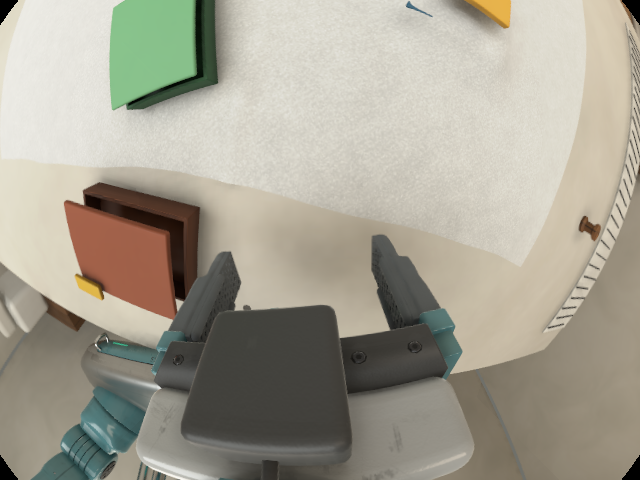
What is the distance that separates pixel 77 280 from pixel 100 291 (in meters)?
0.039

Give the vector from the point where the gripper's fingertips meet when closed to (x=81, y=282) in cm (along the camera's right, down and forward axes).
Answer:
(-24.4, 3.2, -0.5)

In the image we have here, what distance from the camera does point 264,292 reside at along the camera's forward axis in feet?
0.799

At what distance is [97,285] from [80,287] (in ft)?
0.124

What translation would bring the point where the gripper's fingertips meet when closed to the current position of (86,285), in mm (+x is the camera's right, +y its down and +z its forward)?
(-236, 34, -3)

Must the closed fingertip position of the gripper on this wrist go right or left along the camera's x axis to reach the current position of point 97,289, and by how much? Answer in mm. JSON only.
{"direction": "left", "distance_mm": 216}

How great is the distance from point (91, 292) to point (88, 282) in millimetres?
13

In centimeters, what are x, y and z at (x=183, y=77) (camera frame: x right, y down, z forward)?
(-8.8, -10.5, 10.6)

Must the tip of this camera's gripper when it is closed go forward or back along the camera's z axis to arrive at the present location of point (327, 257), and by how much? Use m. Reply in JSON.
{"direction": "forward", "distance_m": 0.069}

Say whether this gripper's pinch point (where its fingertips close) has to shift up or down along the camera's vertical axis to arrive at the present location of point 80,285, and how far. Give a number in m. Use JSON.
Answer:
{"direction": "down", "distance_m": 0.036}

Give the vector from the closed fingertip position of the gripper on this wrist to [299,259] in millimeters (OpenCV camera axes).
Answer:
(-8, 5, 68)

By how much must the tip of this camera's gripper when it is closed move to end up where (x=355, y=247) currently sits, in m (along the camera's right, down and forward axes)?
(0.046, -0.007, 0.065)

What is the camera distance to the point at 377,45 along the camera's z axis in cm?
13.5

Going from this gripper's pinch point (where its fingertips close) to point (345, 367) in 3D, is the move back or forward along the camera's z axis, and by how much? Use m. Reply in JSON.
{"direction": "back", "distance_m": 0.097}

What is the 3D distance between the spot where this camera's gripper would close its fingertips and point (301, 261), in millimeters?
70

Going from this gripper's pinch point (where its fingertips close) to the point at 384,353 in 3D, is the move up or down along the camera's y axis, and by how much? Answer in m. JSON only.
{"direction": "down", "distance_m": 0.020}

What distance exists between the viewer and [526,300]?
298 mm

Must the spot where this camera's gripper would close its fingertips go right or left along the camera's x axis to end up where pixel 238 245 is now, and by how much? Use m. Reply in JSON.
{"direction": "left", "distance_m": 0.067}

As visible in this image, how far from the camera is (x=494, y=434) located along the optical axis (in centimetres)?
96.2

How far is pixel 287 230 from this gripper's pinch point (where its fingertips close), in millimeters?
60
